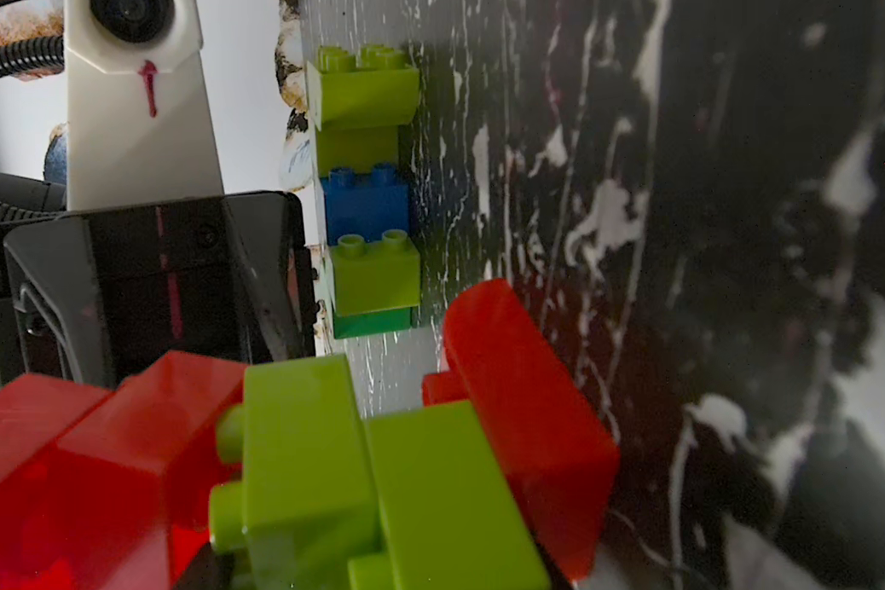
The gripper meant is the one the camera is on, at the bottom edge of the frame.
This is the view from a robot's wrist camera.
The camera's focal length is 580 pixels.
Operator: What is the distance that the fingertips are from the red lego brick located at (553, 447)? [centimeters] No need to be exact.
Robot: My estimate: 4 cm.
